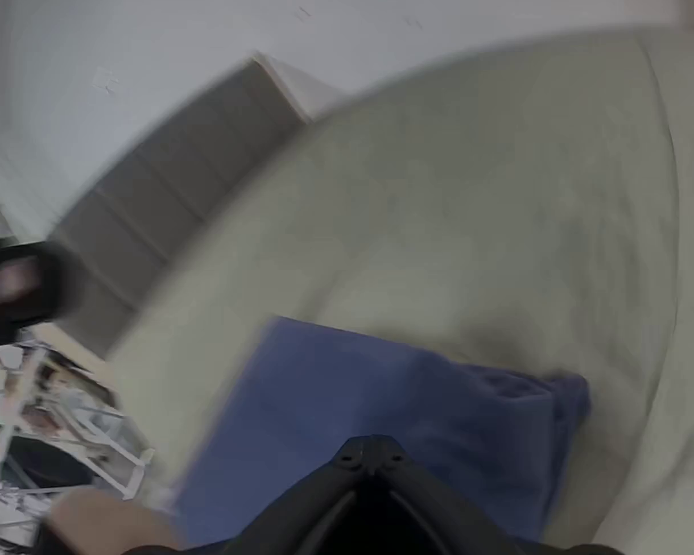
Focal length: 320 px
is the surface at (x=402, y=59) behind the surface at (x=102, y=198) depth-wise
Write 1 for yes and 0 for no. -> 1
I need the actual distance from the surface at (x=254, y=125) to the surface at (x=199, y=149), not the on-screen one. (in inches) -> Around 9.7 inches, point to point.
Calculate the distance from the surface at (x=208, y=220) to the surface at (x=402, y=59). (in inches) -> Straight line: 31.2 inches.
Say the depth of the surface at (x=137, y=234). (in inches) -> Around 30.5 inches.
Can you tell me which is farther away, the surface at (x=254, y=125) or the surface at (x=199, y=149)? -> The surface at (x=254, y=125) is the farther one.
Tell me the distance between the camera and the surface at (x=208, y=220). (in inches) -> It's roughly 32.6 inches from the lens.
Camera distance of the surface at (x=186, y=223), in inches? -> Close to 34.9 inches.
Distance of the surface at (x=137, y=234) relative to the surface at (x=186, y=223), in inches? -> Roughly 6.0 inches in a straight line.
